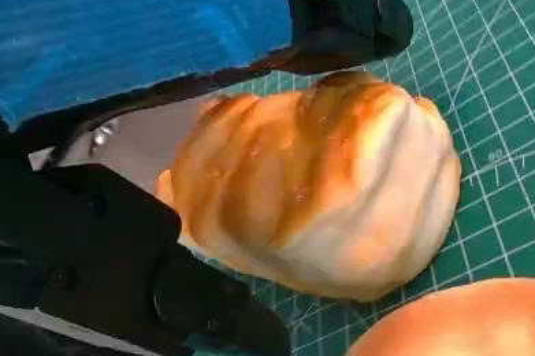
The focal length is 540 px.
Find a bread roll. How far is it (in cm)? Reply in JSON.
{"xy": [320, 189], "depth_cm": 12.6}
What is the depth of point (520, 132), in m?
0.151
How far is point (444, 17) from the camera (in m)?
0.207
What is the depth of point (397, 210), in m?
0.134
